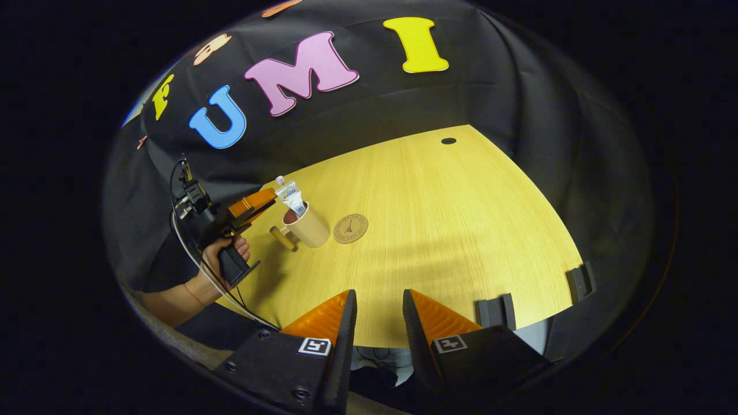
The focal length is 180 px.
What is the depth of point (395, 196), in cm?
44.5
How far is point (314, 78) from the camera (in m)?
0.45
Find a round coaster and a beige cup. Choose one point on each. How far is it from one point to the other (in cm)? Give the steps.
Round coaster: at (349, 229), depth ≈ 41.9 cm
Beige cup: at (308, 228), depth ≈ 38.8 cm
Gap in the image plane ≈ 8.8 cm
Depth gap = 41.9 − 38.8 = 3.1 cm
Straight-line distance = √(gap in the image plane² + depth gap²) = √(8.8² + 3.1²) = 9.3 cm
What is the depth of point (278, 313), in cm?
30.7
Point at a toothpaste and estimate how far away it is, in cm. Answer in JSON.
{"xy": [288, 192], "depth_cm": 35.0}
